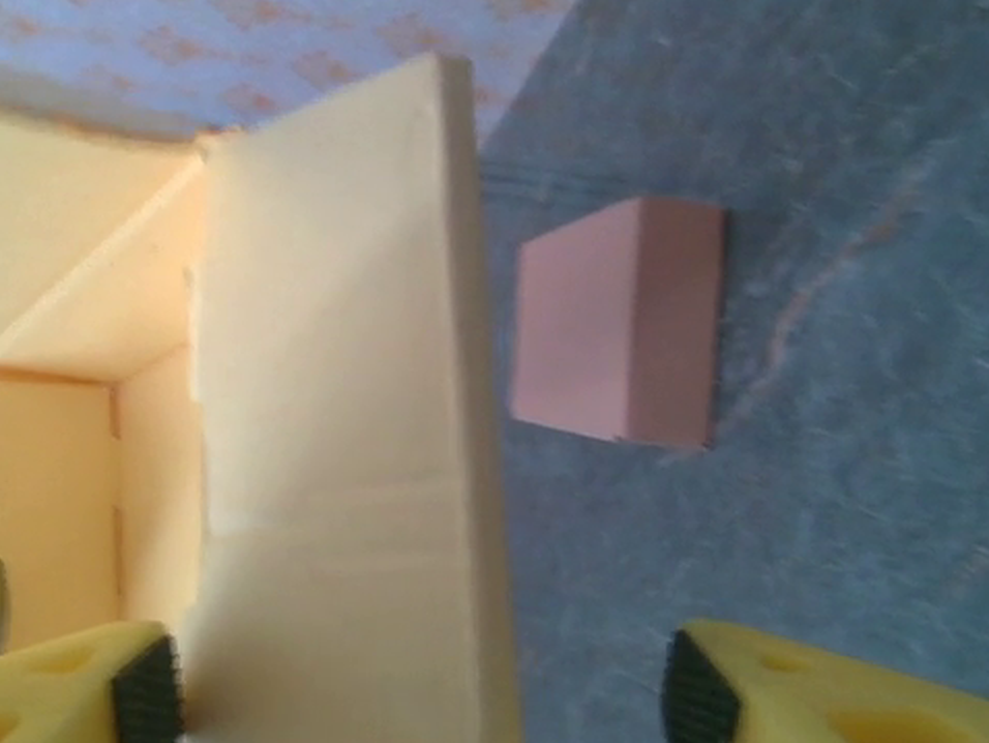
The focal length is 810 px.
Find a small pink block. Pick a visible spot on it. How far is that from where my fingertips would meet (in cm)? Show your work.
Where the fingertips would meet: pixel (421, 655), depth ≈ 9.3 cm
Small pink block: pixel (617, 328), depth ≈ 34.1 cm
Forward = object depth - fingertip depth = 34.1 - 9.3 = 24.8 cm
Right of the fingertips ≈ 8.4 cm
Down from the fingertips ≈ -4.5 cm
Distance = sqrt(forward^2 + right^2 + down^2) = sqrt(24.8^2 + 8.4^2 + (-4.5)^2) = 26.6 cm
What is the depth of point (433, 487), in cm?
7.8
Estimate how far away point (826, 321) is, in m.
0.274
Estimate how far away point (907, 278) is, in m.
0.241
